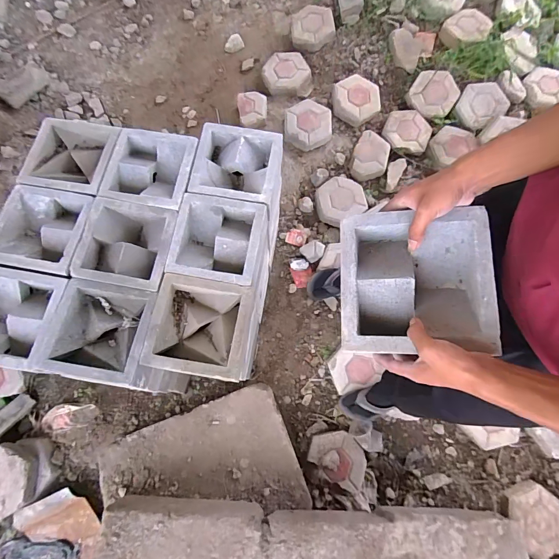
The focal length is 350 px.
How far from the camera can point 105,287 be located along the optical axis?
76.8 centimetres

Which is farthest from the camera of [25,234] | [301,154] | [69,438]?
[301,154]

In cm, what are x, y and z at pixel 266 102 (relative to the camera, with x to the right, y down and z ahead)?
(-5.7, -77.1, 152.5)

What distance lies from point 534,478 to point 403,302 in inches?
46.54

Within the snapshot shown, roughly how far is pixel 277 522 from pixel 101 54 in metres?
1.980

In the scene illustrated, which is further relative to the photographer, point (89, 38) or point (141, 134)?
point (89, 38)

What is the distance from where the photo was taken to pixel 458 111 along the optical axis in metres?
1.507

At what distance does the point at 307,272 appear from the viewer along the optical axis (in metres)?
1.395

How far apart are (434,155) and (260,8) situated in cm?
107.8

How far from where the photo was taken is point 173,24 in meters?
1.641

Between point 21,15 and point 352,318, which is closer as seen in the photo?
point 352,318

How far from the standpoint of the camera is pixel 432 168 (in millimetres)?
1514

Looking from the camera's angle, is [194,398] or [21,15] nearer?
[194,398]

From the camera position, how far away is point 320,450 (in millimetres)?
1188

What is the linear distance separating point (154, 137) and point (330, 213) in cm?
76.5

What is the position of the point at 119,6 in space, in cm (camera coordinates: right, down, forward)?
(-75.3, -128.5, 164.4)

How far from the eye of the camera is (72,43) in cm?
157.9

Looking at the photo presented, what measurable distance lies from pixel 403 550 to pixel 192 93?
6.116ft

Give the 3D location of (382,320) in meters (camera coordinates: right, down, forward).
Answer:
(0.155, 0.062, 0.525)

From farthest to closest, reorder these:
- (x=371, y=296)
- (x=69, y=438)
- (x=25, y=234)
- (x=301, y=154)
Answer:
(x=301, y=154) → (x=69, y=438) → (x=25, y=234) → (x=371, y=296)

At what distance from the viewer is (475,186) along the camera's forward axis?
0.454 metres

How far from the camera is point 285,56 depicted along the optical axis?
1561 millimetres

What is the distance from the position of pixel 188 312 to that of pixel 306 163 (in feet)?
3.181
